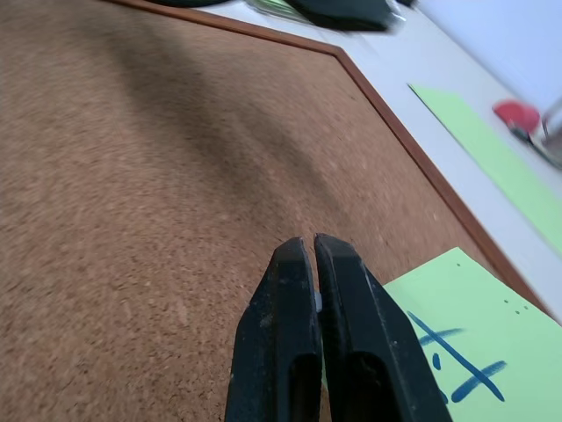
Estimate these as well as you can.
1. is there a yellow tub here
No
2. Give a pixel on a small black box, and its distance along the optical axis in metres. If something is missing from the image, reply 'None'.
None
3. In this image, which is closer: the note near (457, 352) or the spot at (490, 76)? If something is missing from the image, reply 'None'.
The note near (457, 352)
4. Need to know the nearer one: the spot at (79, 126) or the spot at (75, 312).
The spot at (75, 312)
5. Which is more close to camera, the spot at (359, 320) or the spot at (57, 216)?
The spot at (359, 320)
